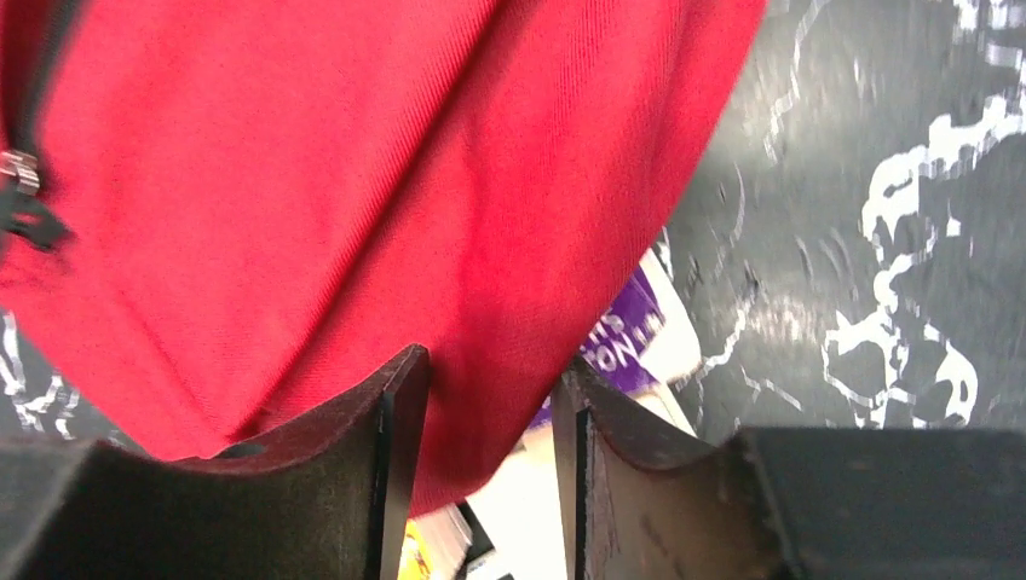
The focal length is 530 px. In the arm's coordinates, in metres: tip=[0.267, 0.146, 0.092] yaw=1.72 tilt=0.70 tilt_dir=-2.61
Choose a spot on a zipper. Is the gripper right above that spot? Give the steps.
Zipper: pixel (30, 220)
Going straight down, the gripper lands at: (492, 351)
Offset right in the image ≈ -0.216 m
Offset up in the image ≈ 0.032 m
Image right, in the arm's axes = (cos(yaw), sin(yaw)) = (cos(1.72), sin(1.72)) = (-0.149, 0.989)
Image up, in the arm's axes = (-sin(yaw), cos(yaw)) = (-0.989, -0.149)
Move = offset right · image right + offset up · image up = -0.216 · (-0.149, 0.989) + 0.032 · (-0.989, -0.149) = (0.001, -0.218) m
Goal = tip + move = (0.267, 0.146) + (0.001, -0.218) = (0.268, -0.072) m
Distance to move = √(0.001² + (-0.218)²) = 0.218 m
Lined up (within 0.02 m)? 0.218 ≥ 0.02, so no
